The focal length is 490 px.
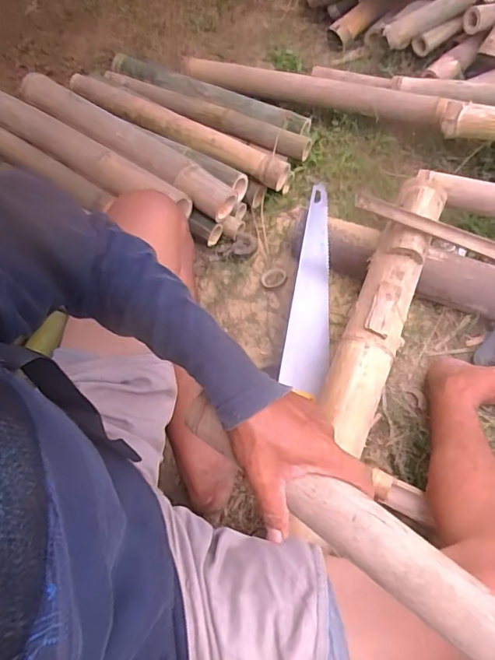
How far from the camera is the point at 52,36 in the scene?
5.286 ft

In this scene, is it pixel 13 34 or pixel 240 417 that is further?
pixel 13 34

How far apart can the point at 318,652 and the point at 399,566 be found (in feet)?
0.58

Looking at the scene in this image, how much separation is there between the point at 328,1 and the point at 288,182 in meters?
0.77

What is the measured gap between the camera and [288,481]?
419 millimetres

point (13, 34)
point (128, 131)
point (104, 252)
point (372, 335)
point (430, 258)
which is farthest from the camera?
point (13, 34)

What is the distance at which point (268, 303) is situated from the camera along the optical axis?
1.02 meters

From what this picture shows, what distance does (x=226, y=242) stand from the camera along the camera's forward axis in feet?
3.66

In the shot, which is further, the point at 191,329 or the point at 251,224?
the point at 251,224

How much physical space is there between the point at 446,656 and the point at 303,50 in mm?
1593

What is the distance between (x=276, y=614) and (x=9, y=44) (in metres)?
1.87

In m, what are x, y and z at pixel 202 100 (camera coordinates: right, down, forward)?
(-0.116, -0.596, 1.267)

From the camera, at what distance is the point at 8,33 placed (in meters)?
1.66

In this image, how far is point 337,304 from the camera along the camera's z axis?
3.370 ft

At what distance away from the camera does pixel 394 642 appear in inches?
19.25

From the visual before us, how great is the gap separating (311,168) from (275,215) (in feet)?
0.53

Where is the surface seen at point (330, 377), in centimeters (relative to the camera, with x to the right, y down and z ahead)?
(13.3, 7.7, 78.0)

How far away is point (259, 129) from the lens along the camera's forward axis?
119.5cm

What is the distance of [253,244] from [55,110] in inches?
22.11

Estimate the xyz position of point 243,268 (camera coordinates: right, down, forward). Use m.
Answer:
(-0.010, -0.138, 1.087)

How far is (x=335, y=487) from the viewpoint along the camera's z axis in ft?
1.36

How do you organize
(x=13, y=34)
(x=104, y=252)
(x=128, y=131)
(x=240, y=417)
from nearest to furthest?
(x=240, y=417)
(x=104, y=252)
(x=128, y=131)
(x=13, y=34)

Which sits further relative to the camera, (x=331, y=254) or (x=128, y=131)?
(x=128, y=131)
